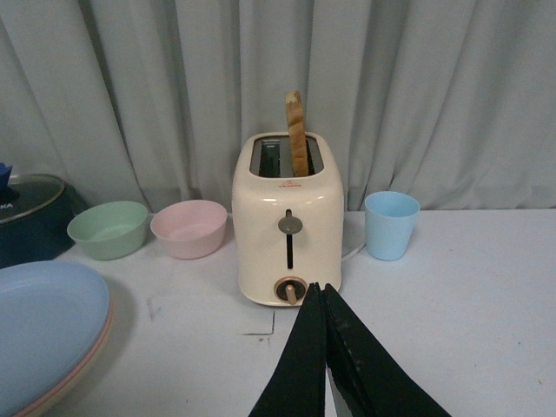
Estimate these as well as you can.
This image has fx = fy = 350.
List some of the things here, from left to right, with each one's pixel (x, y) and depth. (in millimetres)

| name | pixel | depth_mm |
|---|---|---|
| dark pot with lid | [36, 211] | 491 |
| blue plate | [53, 313] | 426 |
| green bowl | [112, 230] | 587 |
| pink bowl | [195, 228] | 588 |
| cream toaster | [288, 228] | 341 |
| bread slice | [294, 113] | 396 |
| light blue cup | [390, 216] | 526 |
| gray curtain | [445, 104] | 502 |

